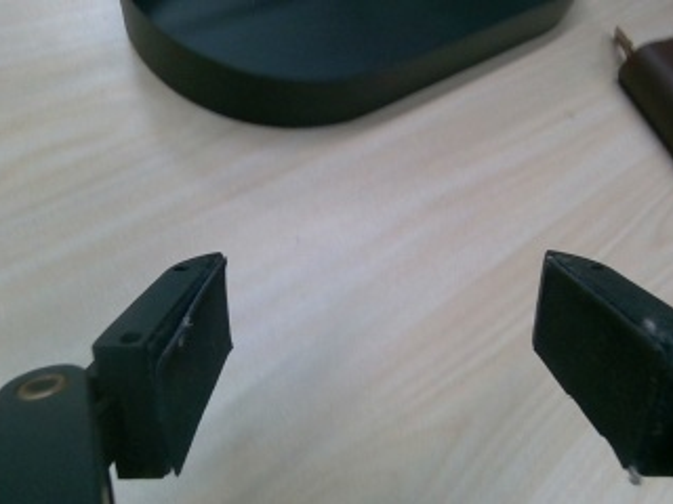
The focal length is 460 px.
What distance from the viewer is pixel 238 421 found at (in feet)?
0.489

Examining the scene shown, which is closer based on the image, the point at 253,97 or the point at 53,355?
the point at 53,355

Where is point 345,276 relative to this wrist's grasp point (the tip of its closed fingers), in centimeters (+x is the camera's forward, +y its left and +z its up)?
(6.6, 0.6, -0.2)

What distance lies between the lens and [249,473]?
143 millimetres

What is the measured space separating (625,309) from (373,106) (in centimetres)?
16.4

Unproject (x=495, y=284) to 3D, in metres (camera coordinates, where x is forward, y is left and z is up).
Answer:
(0.191, -0.067, -0.014)

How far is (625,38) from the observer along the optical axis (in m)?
0.276

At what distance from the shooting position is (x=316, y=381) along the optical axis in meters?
0.159

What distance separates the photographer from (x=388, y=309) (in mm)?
177

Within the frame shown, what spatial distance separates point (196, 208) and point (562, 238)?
162mm

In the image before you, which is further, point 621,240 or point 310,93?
point 621,240

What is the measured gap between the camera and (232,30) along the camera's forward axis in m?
0.228

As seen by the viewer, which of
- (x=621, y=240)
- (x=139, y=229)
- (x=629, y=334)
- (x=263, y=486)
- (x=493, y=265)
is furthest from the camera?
(x=621, y=240)

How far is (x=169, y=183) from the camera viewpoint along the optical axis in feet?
0.599

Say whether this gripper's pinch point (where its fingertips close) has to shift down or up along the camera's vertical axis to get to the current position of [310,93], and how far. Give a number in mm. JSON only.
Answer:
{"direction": "up", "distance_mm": 73}

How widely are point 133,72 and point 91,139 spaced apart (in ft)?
0.134

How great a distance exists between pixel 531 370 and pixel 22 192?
0.204m

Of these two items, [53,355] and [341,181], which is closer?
[53,355]

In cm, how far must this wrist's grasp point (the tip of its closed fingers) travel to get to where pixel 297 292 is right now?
6.5

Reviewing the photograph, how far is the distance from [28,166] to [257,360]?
0.378 ft

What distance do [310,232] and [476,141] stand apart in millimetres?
101

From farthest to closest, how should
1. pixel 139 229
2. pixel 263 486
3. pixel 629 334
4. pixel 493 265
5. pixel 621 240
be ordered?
1. pixel 621 240
2. pixel 493 265
3. pixel 139 229
4. pixel 263 486
5. pixel 629 334

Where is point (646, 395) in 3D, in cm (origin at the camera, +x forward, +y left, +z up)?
(7.0, -4.8, -2.2)

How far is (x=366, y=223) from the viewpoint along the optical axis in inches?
7.56

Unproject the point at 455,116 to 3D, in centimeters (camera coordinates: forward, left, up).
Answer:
(23.1, -6.0, 6.9)

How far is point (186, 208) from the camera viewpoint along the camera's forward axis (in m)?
0.179

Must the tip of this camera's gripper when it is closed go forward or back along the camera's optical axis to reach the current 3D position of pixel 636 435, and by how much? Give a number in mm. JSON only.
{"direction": "back", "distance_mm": 41}
